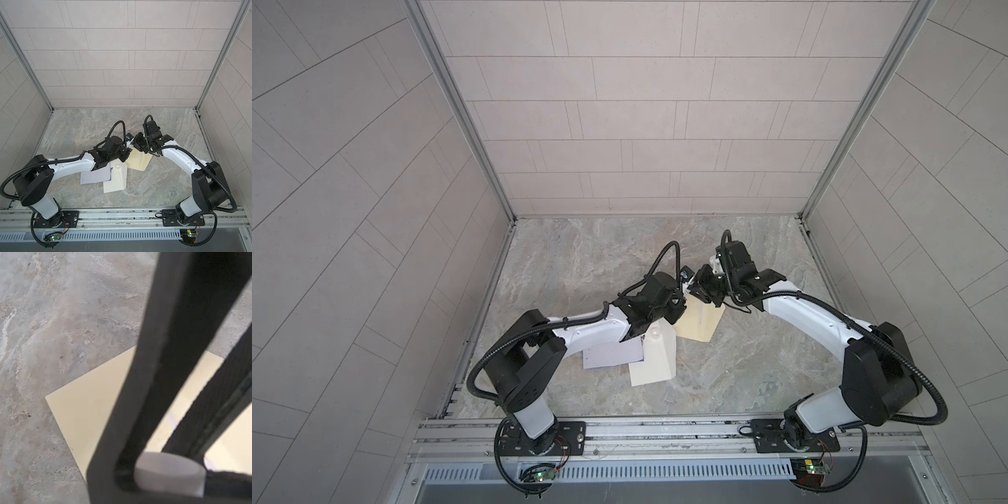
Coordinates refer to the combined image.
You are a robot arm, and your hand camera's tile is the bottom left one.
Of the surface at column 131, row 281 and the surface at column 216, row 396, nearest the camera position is the surface at column 216, row 396.
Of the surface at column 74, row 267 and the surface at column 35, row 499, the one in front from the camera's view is the surface at column 35, row 499.
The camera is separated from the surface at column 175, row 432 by 3.3 inches.
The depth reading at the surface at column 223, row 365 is 3.0 inches.
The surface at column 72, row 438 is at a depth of 9.1 inches.
